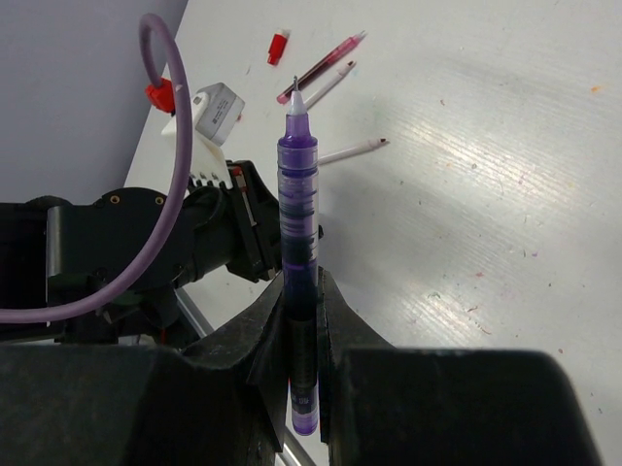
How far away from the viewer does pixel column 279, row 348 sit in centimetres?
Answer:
7.9 cm
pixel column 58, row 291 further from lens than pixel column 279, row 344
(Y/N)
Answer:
Y
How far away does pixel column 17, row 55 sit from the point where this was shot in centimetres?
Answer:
54.0 cm
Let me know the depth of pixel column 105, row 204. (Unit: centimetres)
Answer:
19.2 cm
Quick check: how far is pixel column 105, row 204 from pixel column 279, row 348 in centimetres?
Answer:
15.5 cm
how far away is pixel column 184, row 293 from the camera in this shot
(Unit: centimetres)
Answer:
54.4 cm
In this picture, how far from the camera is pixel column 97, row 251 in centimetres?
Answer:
18.4 cm
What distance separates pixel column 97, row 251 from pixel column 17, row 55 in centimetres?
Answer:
54.6 cm
